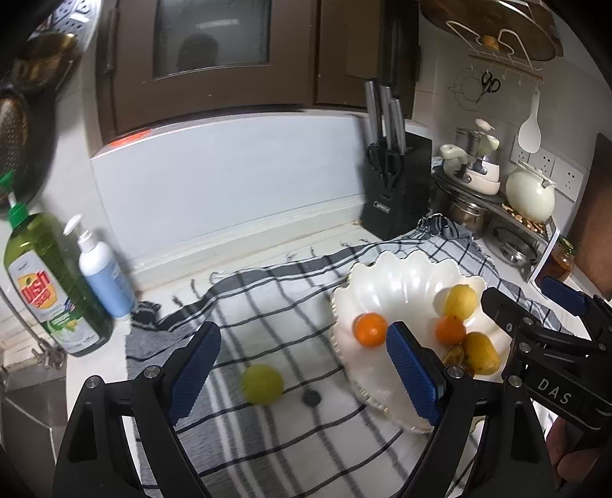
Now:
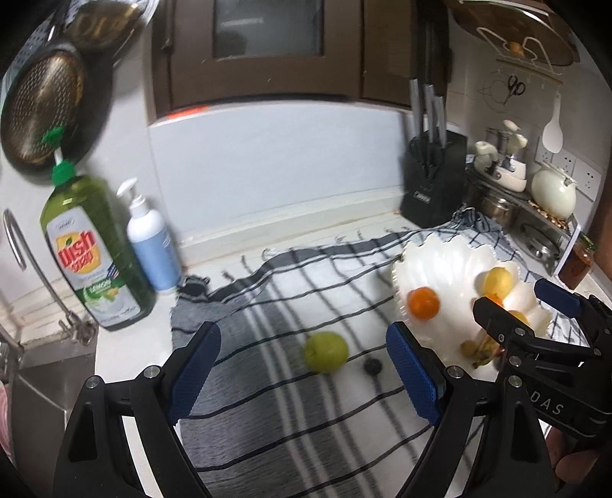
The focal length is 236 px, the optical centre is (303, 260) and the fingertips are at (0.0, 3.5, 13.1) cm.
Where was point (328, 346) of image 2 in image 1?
[261, 380]
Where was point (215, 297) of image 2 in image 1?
[163, 325]
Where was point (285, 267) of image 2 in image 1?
[231, 292]
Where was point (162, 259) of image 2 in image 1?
[114, 289]
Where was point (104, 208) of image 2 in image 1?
[54, 247]
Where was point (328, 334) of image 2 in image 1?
[263, 367]
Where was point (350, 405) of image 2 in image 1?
[288, 435]
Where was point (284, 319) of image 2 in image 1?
[226, 347]
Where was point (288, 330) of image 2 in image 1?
[229, 359]
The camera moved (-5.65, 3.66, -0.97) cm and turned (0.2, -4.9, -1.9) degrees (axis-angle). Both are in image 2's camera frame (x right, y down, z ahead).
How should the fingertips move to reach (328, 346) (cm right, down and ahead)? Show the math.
In image 1: (261, 380)
Lens distortion: too large to triangulate
Depth ≈ 23.0 cm
Right of the camera ≈ 2.5 cm
Down from the camera ≈ 8.8 cm
Offset = (right, down, depth) - fingertips = (2.5, 8.8, 23.0) - (0.0, 3.5, 13.1) = (2.5, 5.3, 9.9) cm
Would closing now pinch that exact spot? no
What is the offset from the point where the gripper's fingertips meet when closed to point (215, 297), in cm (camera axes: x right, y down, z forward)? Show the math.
In image 1: (163, 325)
Lens distortion: too large to triangulate
Depth ≈ 32.1 cm
Right of the camera ≈ -12.6 cm
Down from the camera ≈ 5.4 cm
Offset = (right, down, depth) - fingertips = (-12.6, 5.4, 32.1) - (0.0, 3.5, 13.1) = (-12.6, 1.9, 19.0) cm
Would closing now pinch that exact spot? no
